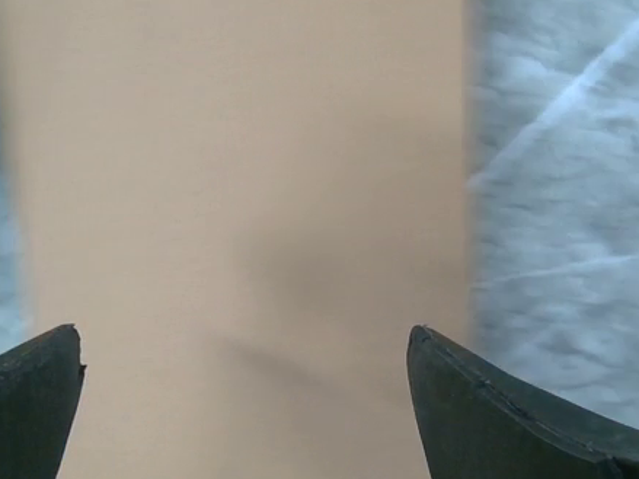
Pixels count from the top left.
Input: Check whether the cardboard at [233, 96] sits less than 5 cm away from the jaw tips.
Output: nope
